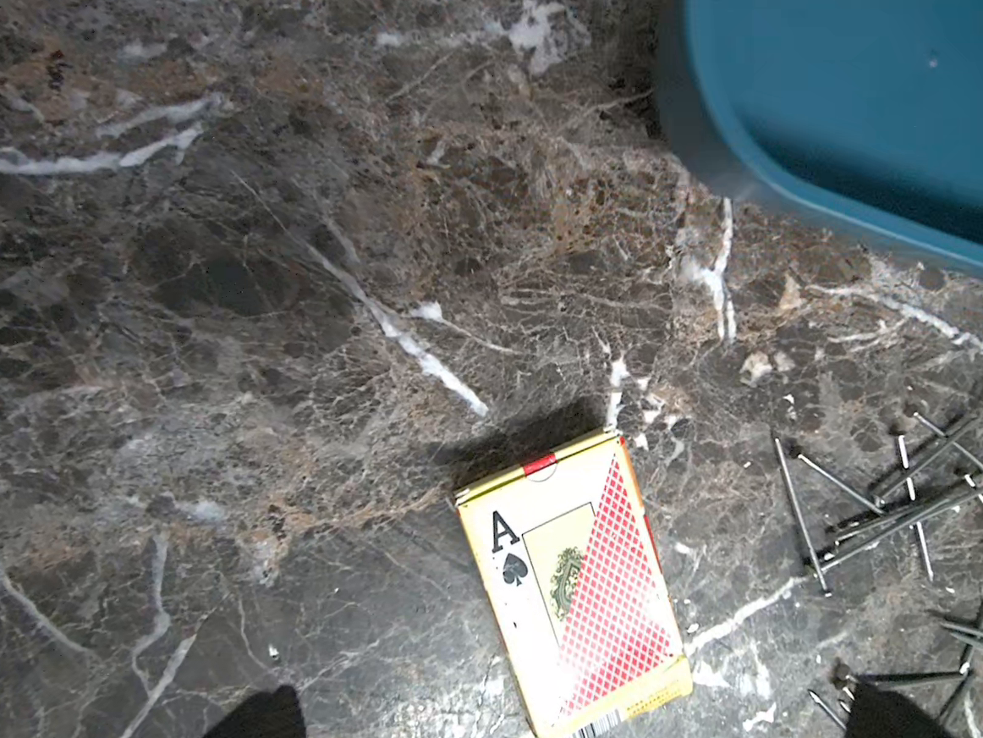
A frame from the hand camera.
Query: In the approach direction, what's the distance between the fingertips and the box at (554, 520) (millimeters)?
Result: 106 millimeters
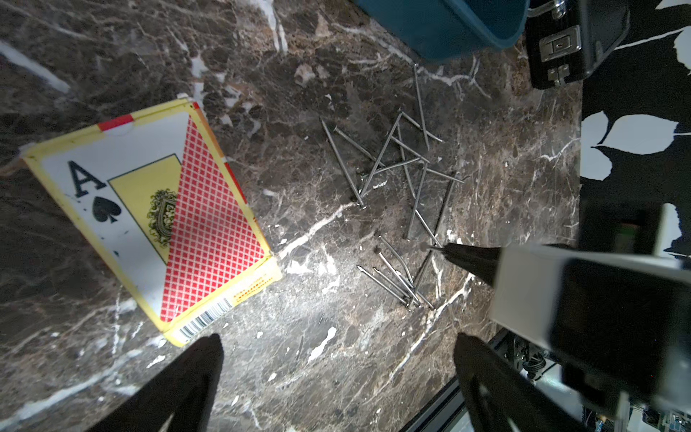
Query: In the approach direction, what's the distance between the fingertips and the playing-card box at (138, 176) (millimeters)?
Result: 44 millimeters
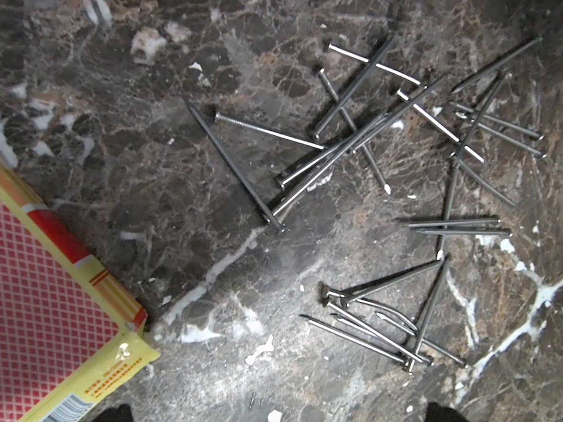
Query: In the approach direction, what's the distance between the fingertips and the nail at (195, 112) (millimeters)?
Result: 98 millimeters
